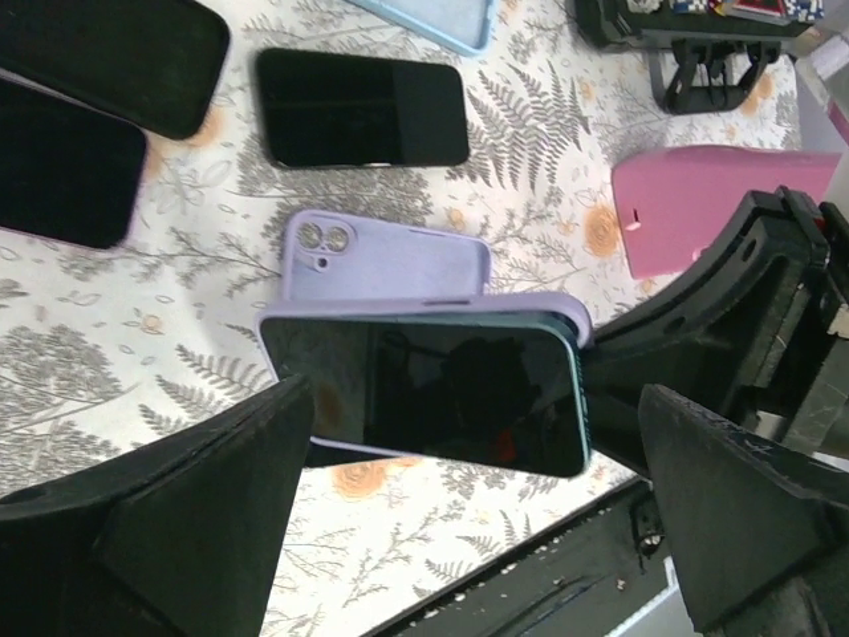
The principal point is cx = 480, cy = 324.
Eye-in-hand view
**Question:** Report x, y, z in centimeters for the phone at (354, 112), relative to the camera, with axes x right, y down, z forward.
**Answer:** [-8.1, -13.7, 36.8]

